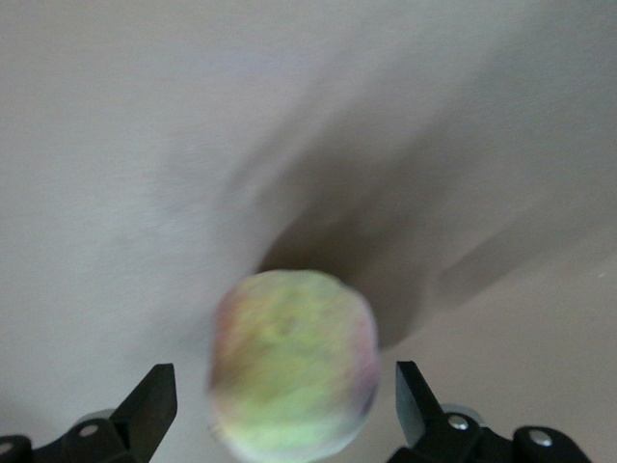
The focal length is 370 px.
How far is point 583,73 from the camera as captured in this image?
0.133 metres

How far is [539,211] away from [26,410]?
323mm

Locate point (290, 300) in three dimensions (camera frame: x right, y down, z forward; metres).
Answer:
(-0.008, 0.026, 0.146)

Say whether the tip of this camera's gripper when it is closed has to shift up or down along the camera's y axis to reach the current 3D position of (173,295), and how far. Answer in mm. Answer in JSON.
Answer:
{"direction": "up", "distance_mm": 27}

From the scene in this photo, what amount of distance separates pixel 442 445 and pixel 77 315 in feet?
0.660

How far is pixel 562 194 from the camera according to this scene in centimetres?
15.1

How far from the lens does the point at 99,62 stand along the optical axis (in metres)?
0.151

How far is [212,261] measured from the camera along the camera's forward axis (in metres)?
0.183

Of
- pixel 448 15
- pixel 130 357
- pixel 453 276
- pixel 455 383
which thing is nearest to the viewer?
pixel 448 15

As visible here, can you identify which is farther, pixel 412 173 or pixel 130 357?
pixel 130 357

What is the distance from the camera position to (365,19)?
13.4 cm

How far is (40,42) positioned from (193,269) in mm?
115

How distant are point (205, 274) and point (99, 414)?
13.6cm

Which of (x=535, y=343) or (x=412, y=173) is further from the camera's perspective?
(x=535, y=343)

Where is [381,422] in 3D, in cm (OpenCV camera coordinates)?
(4.0, 10.7, 21.0)

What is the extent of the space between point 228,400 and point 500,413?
15.3cm

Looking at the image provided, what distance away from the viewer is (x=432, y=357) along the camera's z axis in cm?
19.1

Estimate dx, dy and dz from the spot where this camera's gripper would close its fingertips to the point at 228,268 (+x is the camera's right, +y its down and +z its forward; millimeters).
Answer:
(-30, -42, 20)

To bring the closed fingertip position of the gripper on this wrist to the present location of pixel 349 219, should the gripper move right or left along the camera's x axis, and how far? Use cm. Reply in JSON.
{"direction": "right", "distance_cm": 2.8}

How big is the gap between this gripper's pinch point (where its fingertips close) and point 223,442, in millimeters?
114

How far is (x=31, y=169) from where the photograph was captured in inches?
6.86

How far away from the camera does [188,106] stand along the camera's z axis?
0.154 meters

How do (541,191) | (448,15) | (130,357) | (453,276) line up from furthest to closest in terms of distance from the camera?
(130,357)
(453,276)
(541,191)
(448,15)

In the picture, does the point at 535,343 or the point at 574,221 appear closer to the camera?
the point at 574,221

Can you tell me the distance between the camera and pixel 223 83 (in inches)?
5.87

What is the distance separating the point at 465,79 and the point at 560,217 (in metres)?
0.071

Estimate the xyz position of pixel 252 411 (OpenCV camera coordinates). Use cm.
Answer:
(-2.1, 6.3, 13.1)
